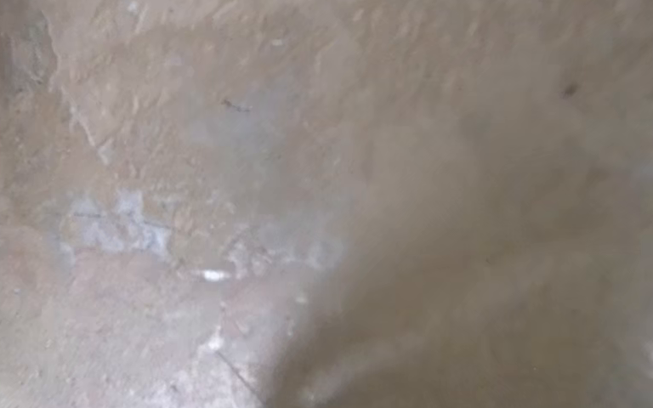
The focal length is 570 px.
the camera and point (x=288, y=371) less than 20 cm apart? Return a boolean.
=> true
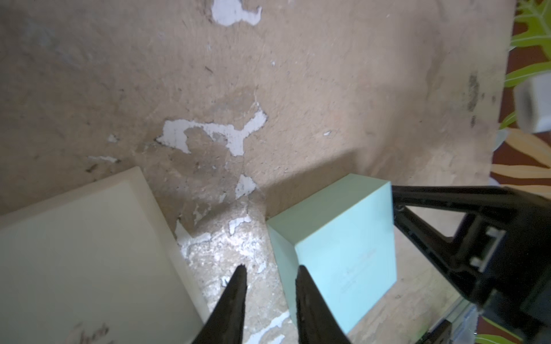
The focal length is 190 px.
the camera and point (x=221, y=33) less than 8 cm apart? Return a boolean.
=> false
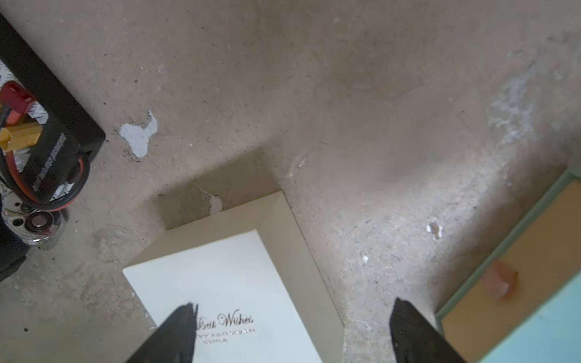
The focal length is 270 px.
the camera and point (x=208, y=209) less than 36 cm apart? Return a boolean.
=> true
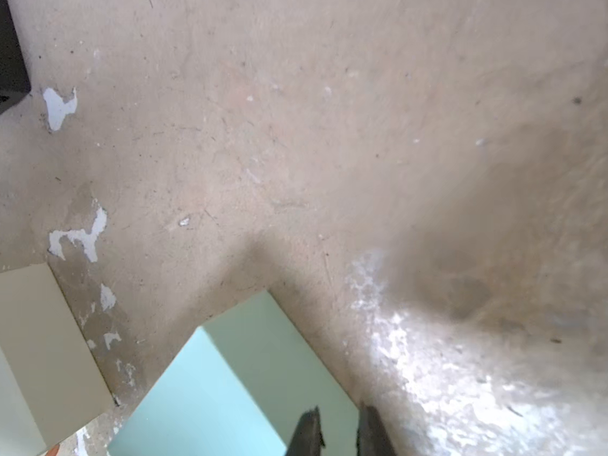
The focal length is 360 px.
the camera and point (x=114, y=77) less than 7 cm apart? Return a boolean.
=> false
